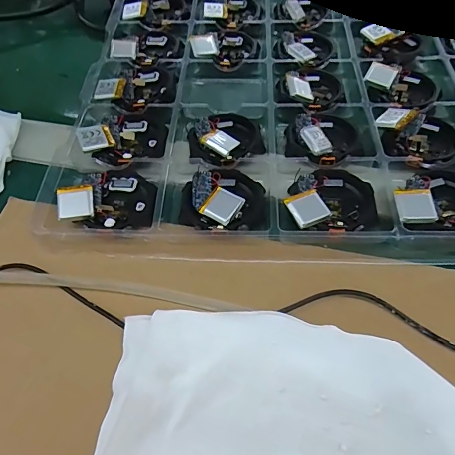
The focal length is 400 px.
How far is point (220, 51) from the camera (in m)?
0.351
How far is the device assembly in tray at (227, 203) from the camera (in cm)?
25.4
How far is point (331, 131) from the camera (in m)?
0.273
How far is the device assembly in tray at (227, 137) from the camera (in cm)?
28.5
